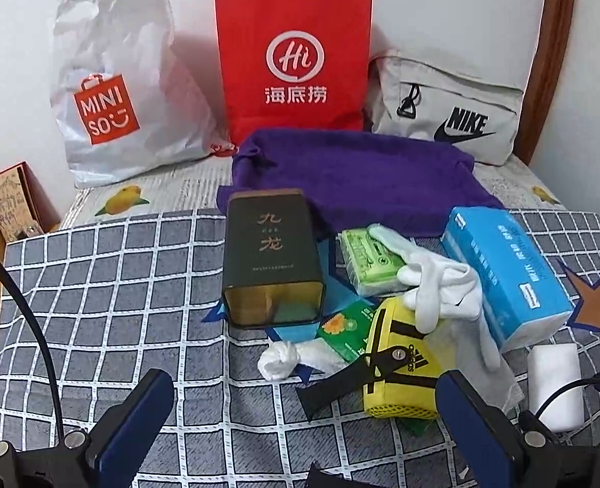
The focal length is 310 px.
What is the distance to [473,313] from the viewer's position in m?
0.236

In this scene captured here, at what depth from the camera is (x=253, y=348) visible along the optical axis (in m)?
0.253

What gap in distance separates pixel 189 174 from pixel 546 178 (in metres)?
0.838

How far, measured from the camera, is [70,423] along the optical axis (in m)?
0.180

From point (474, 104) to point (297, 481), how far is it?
1.990 feet

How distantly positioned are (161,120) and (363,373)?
0.403m

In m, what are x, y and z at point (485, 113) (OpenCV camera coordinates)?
(0.337, -0.254, 0.471)

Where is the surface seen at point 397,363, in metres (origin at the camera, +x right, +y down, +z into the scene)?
(0.074, 0.088, 0.214)

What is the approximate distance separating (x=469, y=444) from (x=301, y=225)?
22.3cm

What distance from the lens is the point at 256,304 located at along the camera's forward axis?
24.3 centimetres

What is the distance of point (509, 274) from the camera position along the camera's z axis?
244 mm

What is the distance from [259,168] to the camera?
1.402 ft

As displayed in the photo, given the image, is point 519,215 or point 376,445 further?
point 519,215

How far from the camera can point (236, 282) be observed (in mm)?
228

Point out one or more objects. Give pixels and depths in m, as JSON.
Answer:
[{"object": "green packet", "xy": [372, 260], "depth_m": 0.294}, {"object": "small white knotted cloth", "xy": [280, 360], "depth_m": 0.221}, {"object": "yellow pouch", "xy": [400, 367], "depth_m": 0.212}, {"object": "red paper bag", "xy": [295, 55], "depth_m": 0.413}, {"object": "blue tissue pack", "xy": [504, 270], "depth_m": 0.248}, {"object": "dark tin box", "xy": [272, 260], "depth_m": 0.242}]

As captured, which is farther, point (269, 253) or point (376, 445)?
point (269, 253)

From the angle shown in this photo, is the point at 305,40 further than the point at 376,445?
Yes

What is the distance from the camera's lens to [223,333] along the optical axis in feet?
0.831
